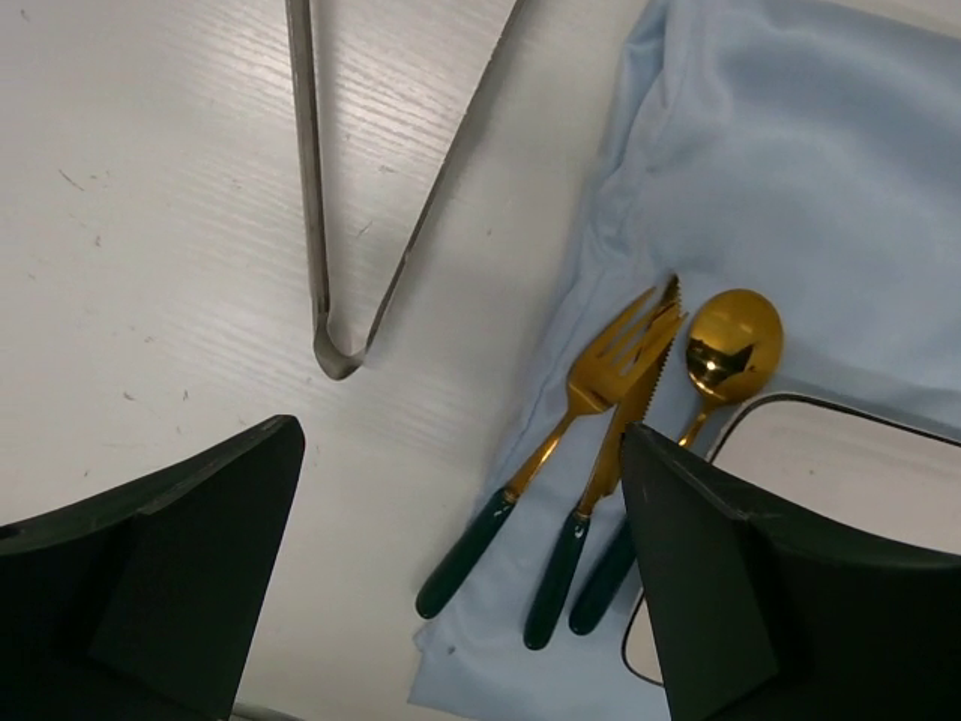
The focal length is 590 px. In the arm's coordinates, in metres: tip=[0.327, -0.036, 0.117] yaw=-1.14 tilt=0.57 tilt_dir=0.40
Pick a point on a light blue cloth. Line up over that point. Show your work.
Light blue cloth: at (783, 149)
Where the gripper would land: (463, 330)
Gap right in the picture ≈ 0.116 m
Gap up in the picture ≈ 0.072 m
Picture right, in the arm's axes = (cos(yaw), sin(yaw)) = (cos(-1.14), sin(-1.14)) = (0.418, -0.909)
Picture up, in the arm's axes = (-sin(yaw), cos(yaw)) = (0.909, 0.418)
Move = gap right × picture right + gap up × picture up = 0.116 × (0.418, -0.909) + 0.072 × (0.909, 0.418) = (0.114, -0.075) m
Goal = tip + move = (0.327, -0.036) + (0.114, -0.075) = (0.441, -0.111) m
Length of the move = √(0.114² + (-0.075)²) = 0.136 m
Lined up to begin with (within 0.02 m)? 0.136 ≥ 0.02, so no
